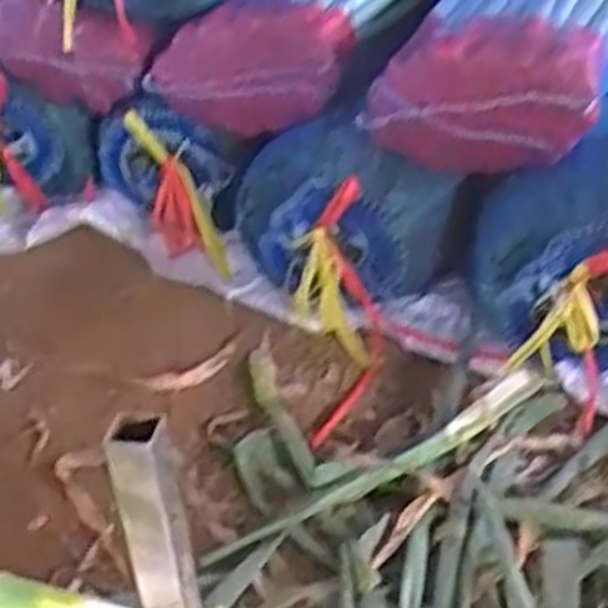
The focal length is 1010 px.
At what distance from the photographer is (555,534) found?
40.09 inches

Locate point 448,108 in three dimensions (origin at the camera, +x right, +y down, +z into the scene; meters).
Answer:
(0.168, -0.226, 1.180)

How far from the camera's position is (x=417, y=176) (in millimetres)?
1262

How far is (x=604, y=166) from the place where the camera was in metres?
1.185

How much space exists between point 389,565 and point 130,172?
32.38 inches

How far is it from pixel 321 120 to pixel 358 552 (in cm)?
62.0

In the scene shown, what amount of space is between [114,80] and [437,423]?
720 mm

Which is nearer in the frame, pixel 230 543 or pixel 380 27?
pixel 230 543

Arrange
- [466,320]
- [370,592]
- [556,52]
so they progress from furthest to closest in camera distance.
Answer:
[466,320], [556,52], [370,592]

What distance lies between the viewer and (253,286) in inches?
56.20

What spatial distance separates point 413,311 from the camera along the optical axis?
138.8 cm

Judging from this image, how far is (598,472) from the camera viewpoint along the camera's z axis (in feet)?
3.659

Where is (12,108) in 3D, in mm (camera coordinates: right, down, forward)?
(-447, -300, 1546)

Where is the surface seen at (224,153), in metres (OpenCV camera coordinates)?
(-0.119, -0.225, 1.508)

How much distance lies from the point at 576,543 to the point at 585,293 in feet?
1.069

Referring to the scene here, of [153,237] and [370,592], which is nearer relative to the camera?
[370,592]

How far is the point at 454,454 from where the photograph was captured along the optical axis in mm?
1095

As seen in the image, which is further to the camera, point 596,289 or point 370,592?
point 596,289

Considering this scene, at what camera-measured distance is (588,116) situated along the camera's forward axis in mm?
1150

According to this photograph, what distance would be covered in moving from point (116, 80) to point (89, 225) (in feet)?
0.739

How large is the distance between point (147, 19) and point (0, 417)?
23.50 inches

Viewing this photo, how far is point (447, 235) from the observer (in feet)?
4.305

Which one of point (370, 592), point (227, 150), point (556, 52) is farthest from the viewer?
point (227, 150)
